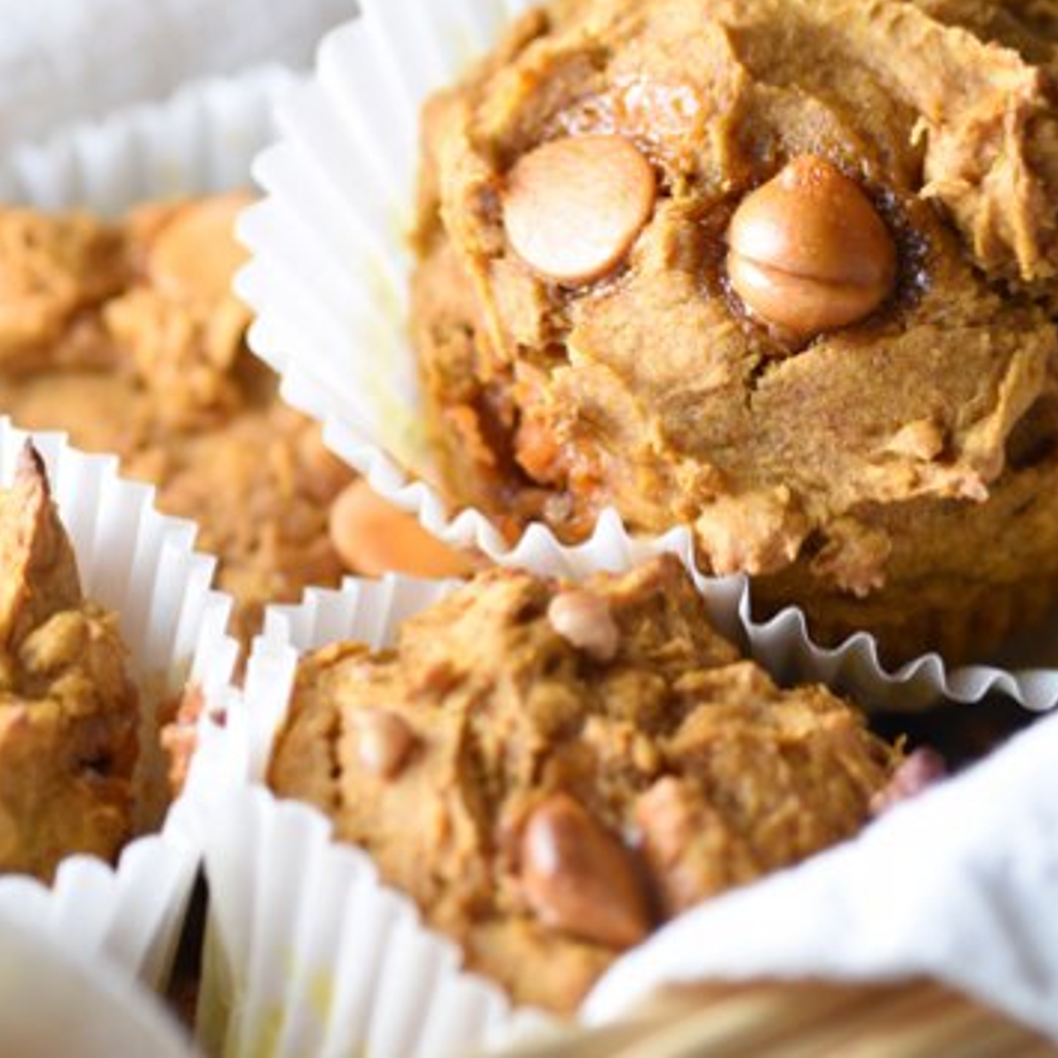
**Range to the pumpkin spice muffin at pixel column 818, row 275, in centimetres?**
Seen from the camera, the pumpkin spice muffin at pixel column 818, row 275 lies at a depth of 25.4 centimetres.

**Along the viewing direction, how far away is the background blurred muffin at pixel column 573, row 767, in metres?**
The estimated depth of the background blurred muffin at pixel column 573, row 767 from the camera is 0.239 metres.

